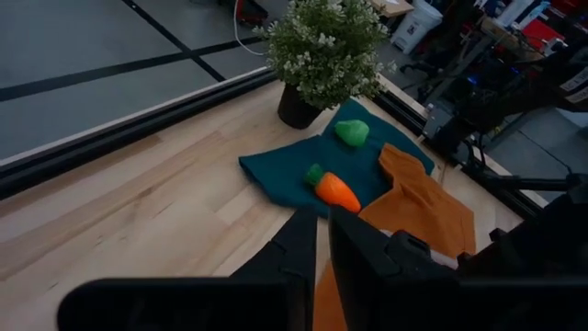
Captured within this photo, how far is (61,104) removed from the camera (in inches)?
55.46

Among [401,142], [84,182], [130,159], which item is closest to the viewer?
[84,182]

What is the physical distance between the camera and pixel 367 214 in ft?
1.406

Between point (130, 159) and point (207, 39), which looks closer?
point (130, 159)

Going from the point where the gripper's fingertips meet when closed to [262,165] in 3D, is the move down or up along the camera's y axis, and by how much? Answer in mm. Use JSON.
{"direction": "up", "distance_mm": 24}

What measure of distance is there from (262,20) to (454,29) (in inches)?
85.89

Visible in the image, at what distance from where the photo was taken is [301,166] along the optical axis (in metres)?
0.451

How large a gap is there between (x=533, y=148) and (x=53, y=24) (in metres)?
4.731

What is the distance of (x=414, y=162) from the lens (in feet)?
1.856

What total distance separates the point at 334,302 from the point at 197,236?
0.553 ft

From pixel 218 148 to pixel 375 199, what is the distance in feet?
0.799

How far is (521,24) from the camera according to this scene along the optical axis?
226.3cm

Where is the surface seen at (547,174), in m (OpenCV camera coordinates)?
(2.754, 0.063, 3.227)

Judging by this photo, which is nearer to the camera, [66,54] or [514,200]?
[514,200]

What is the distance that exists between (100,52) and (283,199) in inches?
75.75

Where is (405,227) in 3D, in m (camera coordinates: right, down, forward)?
(0.170, 0.092, 0.461)

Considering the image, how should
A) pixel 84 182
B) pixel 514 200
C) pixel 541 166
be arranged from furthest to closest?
pixel 541 166 → pixel 514 200 → pixel 84 182

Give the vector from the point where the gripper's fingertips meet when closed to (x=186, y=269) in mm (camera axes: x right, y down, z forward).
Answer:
(-118, 81, 183)

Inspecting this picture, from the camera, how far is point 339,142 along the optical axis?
54.0cm

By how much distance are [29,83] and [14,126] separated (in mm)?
297

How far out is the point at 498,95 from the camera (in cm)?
53.5

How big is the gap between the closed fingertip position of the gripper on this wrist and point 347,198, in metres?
0.309

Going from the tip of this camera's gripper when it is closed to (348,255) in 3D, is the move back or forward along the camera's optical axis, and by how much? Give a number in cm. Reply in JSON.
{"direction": "back", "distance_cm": 3.0}

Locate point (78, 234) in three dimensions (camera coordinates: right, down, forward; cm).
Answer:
(-20.0, 6.1, 27.1)

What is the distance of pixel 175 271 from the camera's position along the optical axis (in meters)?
0.286

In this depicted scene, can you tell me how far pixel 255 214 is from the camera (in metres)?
0.369

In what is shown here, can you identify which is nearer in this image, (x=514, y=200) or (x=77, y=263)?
(x=77, y=263)
